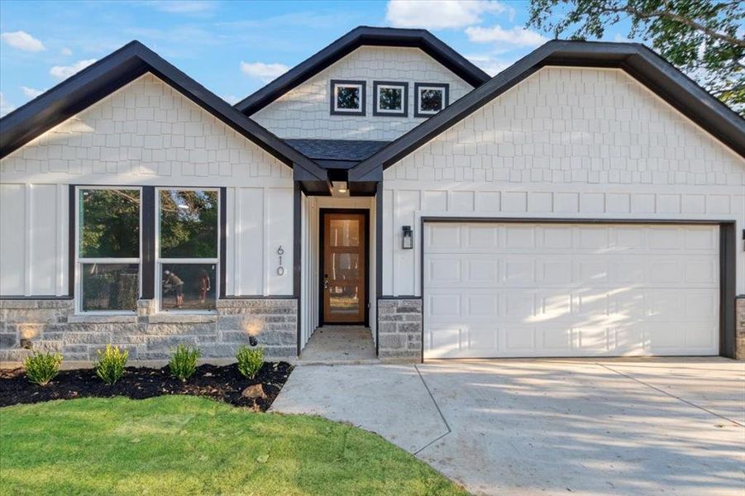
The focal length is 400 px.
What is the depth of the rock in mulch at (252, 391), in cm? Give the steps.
Endpoints: (241, 394), (265, 393)
Physical size ≈ 30.2 cm
Size in pixels = √((265 − 241)² + (394 − 393)²) = 24 px
Distance from the camera = focal length × physical size / size in pixels = 400 × 30.2 / 24 = 503.3 cm
